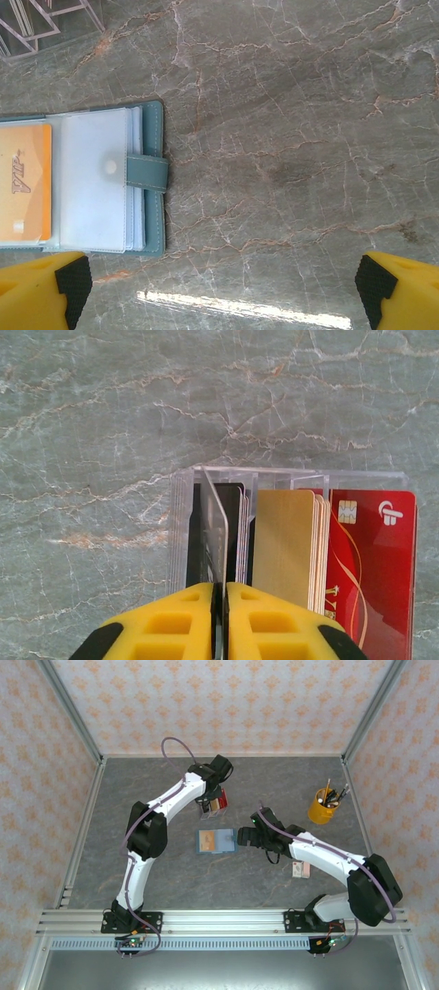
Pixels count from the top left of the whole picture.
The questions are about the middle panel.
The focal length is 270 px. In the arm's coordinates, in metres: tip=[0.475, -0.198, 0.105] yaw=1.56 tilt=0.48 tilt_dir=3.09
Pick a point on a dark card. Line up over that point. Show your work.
Dark card: at (194, 557)
Going straight down, the gripper lands at: (219, 572)
Gap right in the picture ~ -0.013 m
Gap up in the picture ~ 0.004 m
Picture right, in the arm's axes = (cos(yaw), sin(yaw)) = (cos(1.56), sin(1.56)) = (0.011, 1.000)
Picture up, in the arm's axes = (-sin(yaw), cos(yaw)) = (-1.000, 0.011)
Move = gap right * picture right + gap up * picture up = -0.013 * (0.011, 1.000) + 0.004 * (-1.000, 0.011) = (-0.004, -0.013) m
Goal = tip + move = (0.475, -0.198) + (-0.004, -0.013) = (0.471, -0.211) m
Length of the move = sqrt((-0.004)**2 + (-0.013)**2) = 0.014 m
Lined up before the move (within 0.02 m)? 0.014 < 0.02, so yes
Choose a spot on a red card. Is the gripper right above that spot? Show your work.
Red card: at (374, 557)
Going straight down, the gripper lands at: (219, 572)
Gap right in the picture ~ 0.071 m
Gap up in the picture ~ 0.007 m
Picture right, in the arm's axes = (cos(yaw), sin(yaw)) = (cos(1.56), sin(1.56)) = (0.011, 1.000)
Picture up, in the arm's axes = (-sin(yaw), cos(yaw)) = (-1.000, 0.011)
Move = gap right * picture right + gap up * picture up = 0.071 * (0.011, 1.000) + 0.007 * (-1.000, 0.011) = (-0.006, 0.071) m
Goal = tip + move = (0.475, -0.198) + (-0.006, 0.071) = (0.469, -0.127) m
Length of the move = sqrt((-0.006)**2 + 0.071**2) = 0.071 m
Lined up (within 0.02 m)? 0.071 >= 0.02, so no
